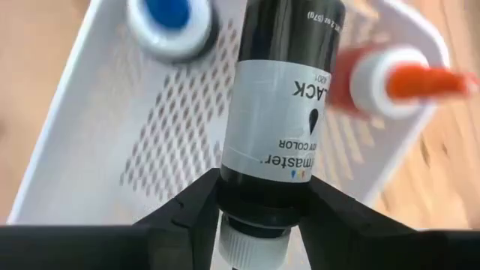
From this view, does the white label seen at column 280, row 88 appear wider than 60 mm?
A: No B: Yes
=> A
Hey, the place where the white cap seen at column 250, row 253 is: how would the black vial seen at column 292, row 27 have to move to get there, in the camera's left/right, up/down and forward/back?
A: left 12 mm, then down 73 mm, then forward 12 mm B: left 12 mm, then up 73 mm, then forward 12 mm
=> A
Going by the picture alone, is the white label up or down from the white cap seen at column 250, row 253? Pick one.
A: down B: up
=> B
